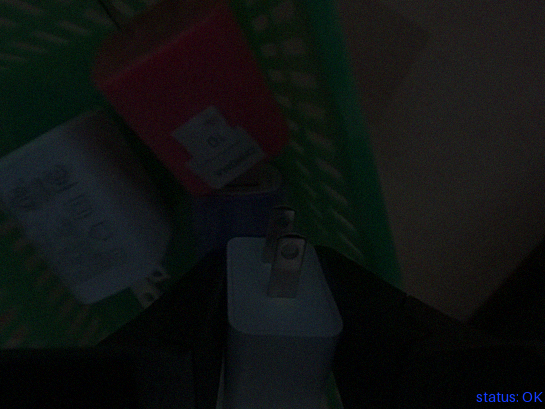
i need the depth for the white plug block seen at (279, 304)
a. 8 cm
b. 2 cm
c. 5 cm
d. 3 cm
a
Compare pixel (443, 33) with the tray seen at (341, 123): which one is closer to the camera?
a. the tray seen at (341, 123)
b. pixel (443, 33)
a
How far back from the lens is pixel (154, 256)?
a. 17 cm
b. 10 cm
b
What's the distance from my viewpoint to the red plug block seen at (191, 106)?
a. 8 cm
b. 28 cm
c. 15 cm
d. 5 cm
a
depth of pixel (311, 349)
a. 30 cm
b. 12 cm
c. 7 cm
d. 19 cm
c
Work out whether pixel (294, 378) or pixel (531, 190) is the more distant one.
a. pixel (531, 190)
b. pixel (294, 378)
a
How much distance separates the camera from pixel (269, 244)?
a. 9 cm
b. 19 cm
a
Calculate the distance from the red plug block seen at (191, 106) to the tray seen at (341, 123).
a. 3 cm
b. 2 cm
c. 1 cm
a
